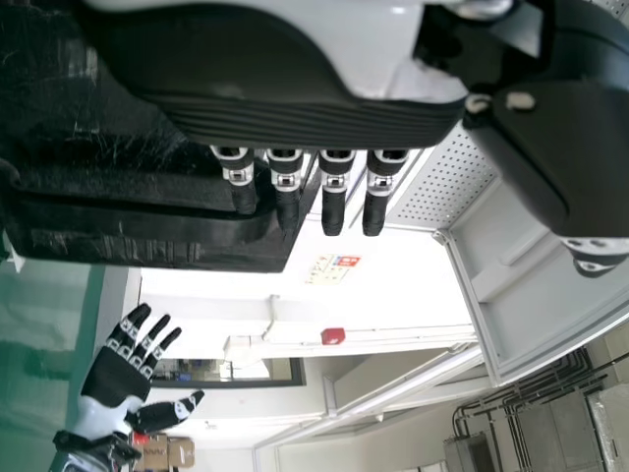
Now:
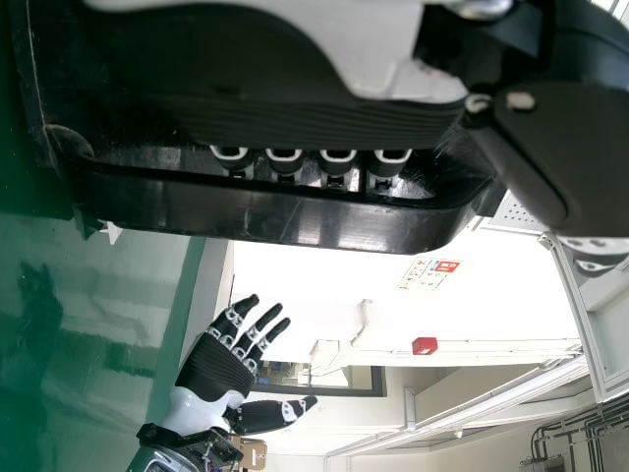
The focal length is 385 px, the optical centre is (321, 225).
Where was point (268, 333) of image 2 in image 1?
[162, 342]
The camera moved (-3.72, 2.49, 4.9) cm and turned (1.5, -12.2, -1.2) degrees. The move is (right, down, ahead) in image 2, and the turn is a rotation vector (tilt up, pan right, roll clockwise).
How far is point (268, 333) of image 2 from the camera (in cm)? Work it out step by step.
In image 1: (162, 342)
Lens distortion: too large to triangulate
Depth ≈ 36.6 cm
